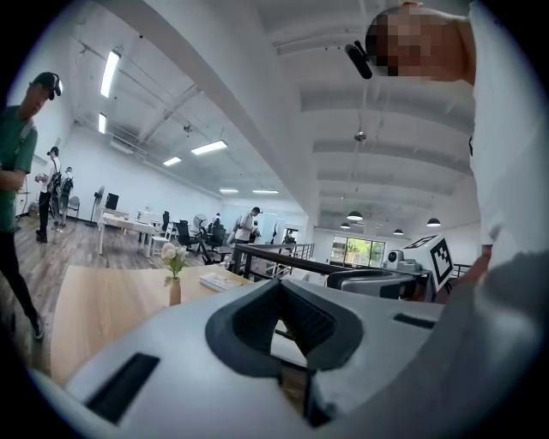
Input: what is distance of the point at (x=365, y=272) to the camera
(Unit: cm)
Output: 17.1 cm
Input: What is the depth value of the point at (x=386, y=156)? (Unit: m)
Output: 2.634 m
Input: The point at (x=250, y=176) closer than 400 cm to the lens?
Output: no
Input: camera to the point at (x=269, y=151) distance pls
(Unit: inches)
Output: 58.3 in
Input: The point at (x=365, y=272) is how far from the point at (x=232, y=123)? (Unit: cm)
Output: 381.0 cm
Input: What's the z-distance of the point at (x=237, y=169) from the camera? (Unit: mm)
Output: 5301 mm
